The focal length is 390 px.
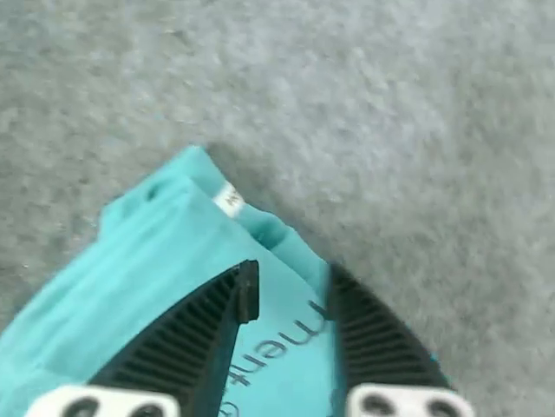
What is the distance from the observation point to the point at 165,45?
0.160m

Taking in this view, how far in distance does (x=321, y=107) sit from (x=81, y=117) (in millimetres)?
100

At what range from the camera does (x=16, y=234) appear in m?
0.165

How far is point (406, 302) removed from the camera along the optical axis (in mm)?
192

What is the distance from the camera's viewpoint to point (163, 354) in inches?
3.46

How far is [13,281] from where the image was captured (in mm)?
167

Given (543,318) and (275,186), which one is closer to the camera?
(275,186)

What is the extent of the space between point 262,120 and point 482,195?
11.1cm

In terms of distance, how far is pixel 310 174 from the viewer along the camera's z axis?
17.7cm

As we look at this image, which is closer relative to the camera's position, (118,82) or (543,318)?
(118,82)

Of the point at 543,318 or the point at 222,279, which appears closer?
the point at 222,279

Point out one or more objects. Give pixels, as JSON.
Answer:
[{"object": "teal shirt", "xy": [131, 261]}]

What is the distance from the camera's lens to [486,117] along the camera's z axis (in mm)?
182

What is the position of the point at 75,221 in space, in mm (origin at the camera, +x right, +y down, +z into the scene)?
(-90, 5, 167)

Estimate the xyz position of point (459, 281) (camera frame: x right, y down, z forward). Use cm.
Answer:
(8.5, 3.6, 19.4)

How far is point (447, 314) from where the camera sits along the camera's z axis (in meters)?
0.196

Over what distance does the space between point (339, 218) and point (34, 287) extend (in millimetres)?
137

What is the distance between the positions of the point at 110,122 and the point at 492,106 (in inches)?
6.66
